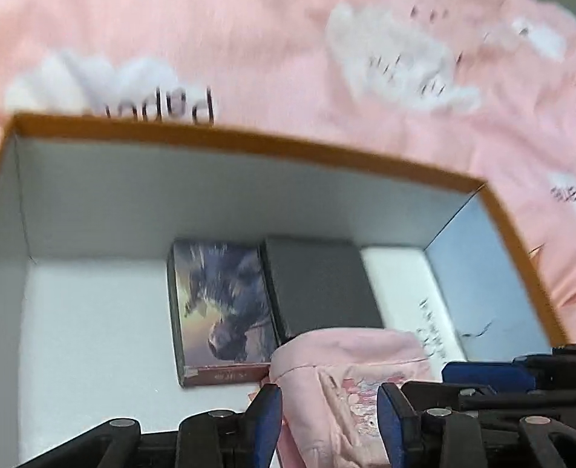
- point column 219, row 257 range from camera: 264 millimetres.
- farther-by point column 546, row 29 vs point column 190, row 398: 515 millimetres.
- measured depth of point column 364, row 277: 286 millimetres.
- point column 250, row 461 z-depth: 92 millimetres.
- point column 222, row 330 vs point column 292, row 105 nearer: Point column 222, row 330.
